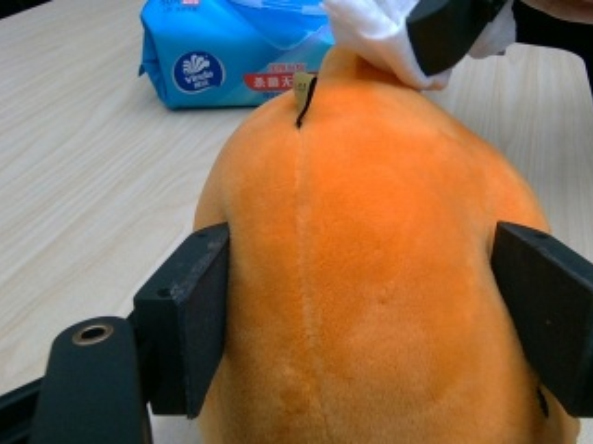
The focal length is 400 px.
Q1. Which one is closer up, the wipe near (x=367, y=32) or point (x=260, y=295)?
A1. point (x=260, y=295)

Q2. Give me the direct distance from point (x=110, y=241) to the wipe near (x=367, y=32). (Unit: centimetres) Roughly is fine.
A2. 18

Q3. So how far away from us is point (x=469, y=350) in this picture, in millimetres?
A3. 66

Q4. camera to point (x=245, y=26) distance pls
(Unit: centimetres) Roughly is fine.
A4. 27

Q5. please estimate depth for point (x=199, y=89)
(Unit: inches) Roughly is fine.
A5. 12

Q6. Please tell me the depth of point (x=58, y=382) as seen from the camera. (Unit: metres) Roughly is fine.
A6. 0.05

